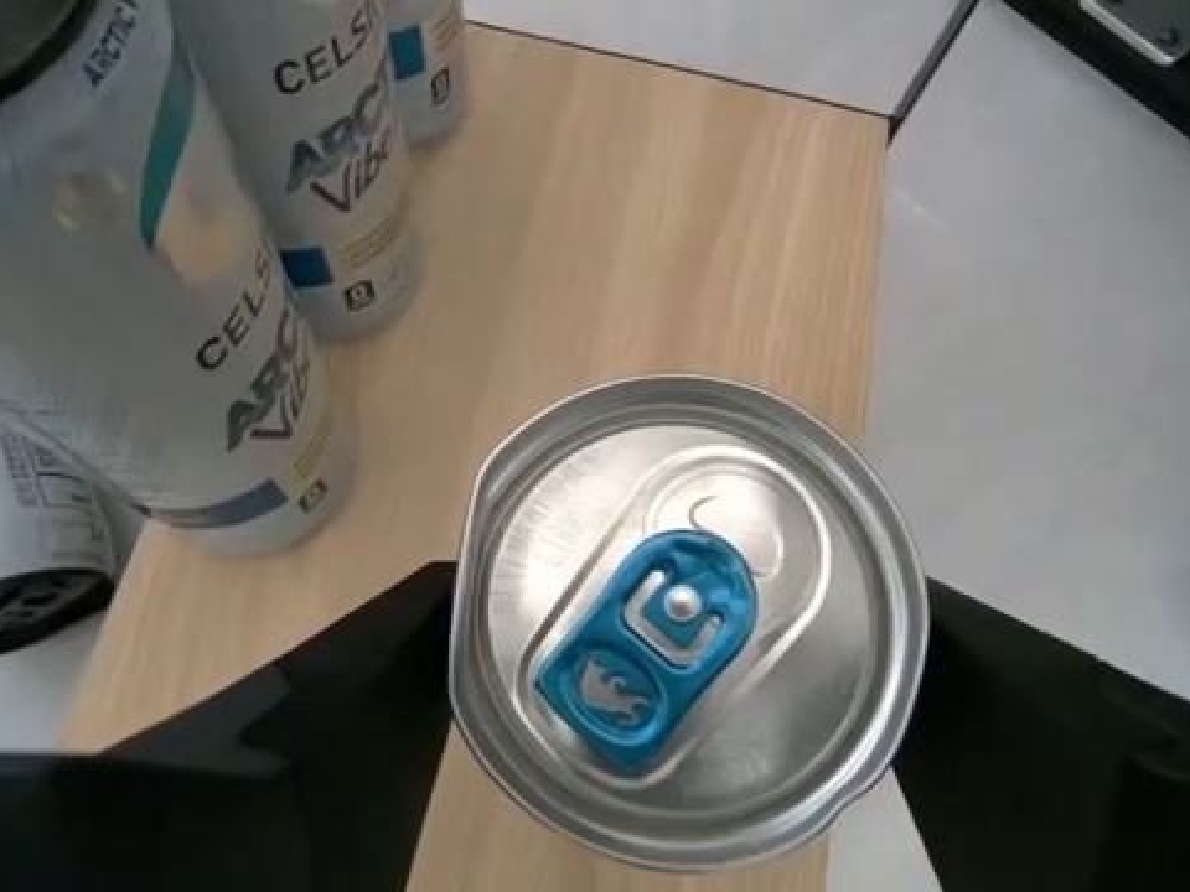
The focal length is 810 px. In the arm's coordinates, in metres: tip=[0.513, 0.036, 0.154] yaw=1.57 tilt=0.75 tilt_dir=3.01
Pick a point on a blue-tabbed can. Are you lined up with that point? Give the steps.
Blue-tabbed can: pixel (687, 620)
Spot straight below the gripper: (649, 593)
Offset right in the image ~ 0.000 m
Offset up in the image ~ -0.008 m
Image right, in the arm's axes = (cos(yaw), sin(yaw)) = (cos(1.57), sin(1.57)) = (0.001, 1.000)
Image up, in the arm's axes = (-sin(yaw), cos(yaw)) = (-1.000, 0.001)
Move = offset right * image right + offset up * image up = 0.000 * (0.001, 1.000) + (-0.008) * (-1.000, 0.001) = (0.008, 0.000) m
New position = tip + move = (0.513, 0.036) + (0.008, 0.000) = (0.521, 0.036) m
Distance to move = sqrt(0.008**2 + 0.000**2) = 0.008 m
Lined up (within 0.02 m)? 0.008 < 0.02, so yes
